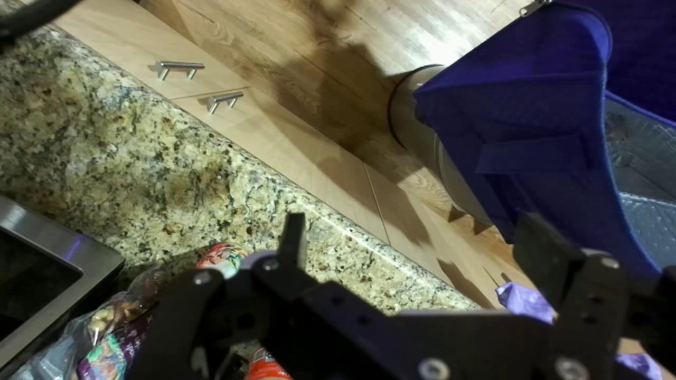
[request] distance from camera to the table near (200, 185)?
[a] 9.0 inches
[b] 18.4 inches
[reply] [b]
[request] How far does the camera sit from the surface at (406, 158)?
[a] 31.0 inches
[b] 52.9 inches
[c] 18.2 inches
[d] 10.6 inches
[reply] [b]
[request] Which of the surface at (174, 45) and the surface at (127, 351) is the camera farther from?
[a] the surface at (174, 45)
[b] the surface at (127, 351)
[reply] [a]
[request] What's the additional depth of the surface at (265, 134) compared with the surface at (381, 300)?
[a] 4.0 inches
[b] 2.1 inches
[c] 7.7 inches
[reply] [c]
